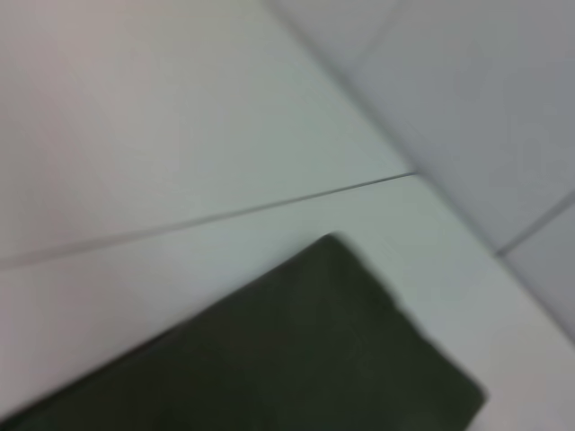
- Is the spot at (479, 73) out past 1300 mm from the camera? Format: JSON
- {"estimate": false}
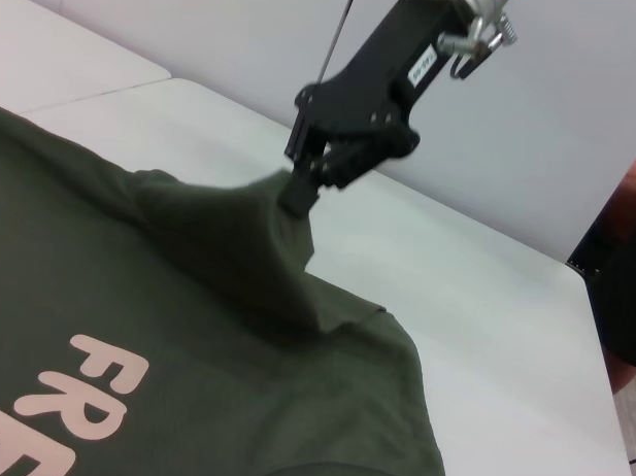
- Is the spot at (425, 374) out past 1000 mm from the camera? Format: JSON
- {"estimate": false}
